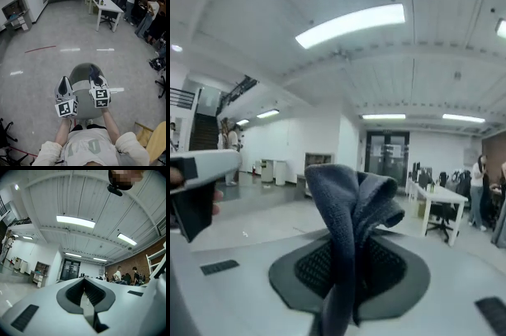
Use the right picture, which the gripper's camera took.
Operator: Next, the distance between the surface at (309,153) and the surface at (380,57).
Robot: Just about 9.3 feet.
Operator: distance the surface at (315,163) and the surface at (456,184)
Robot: Looks like 12.6 feet.
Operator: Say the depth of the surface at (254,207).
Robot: It's roughly 7.5 feet from the lens.
